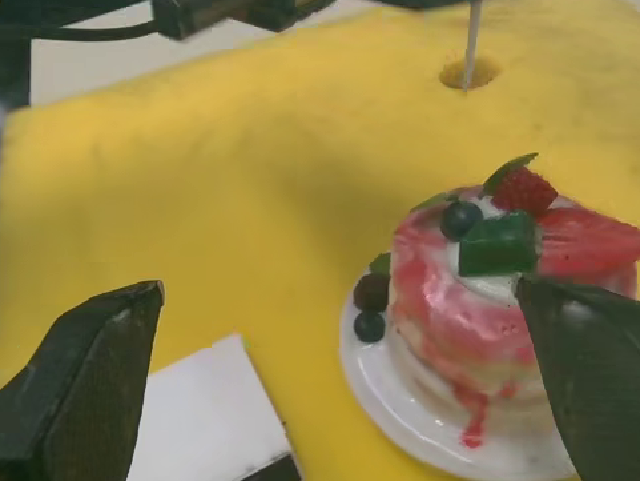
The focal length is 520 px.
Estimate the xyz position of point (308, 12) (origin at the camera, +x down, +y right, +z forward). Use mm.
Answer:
(-72, -4, 163)

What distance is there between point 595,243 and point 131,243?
0.224 m

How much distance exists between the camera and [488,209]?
163 millimetres

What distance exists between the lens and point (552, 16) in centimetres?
38.7

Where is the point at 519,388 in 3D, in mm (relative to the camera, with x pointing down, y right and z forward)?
(44, 59, 155)

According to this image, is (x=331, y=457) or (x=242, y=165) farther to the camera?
(x=242, y=165)

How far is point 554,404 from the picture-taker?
0.089m

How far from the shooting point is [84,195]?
12.32 inches

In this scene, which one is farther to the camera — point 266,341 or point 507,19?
point 507,19

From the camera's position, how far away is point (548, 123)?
30.6cm

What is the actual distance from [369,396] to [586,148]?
19.1cm

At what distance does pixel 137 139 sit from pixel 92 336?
304 mm

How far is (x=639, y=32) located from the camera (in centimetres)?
35.8

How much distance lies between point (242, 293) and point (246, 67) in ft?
0.713

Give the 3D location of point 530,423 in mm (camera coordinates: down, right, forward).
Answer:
(59, 67, 169)

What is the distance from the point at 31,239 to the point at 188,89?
161 mm

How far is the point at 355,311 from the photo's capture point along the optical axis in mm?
216

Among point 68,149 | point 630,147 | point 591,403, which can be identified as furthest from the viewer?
point 68,149

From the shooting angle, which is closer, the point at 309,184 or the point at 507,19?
the point at 309,184

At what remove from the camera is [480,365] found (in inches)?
6.06

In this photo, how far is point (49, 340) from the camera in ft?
0.234

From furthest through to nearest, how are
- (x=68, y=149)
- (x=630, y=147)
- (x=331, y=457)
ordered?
(x=68, y=149)
(x=630, y=147)
(x=331, y=457)
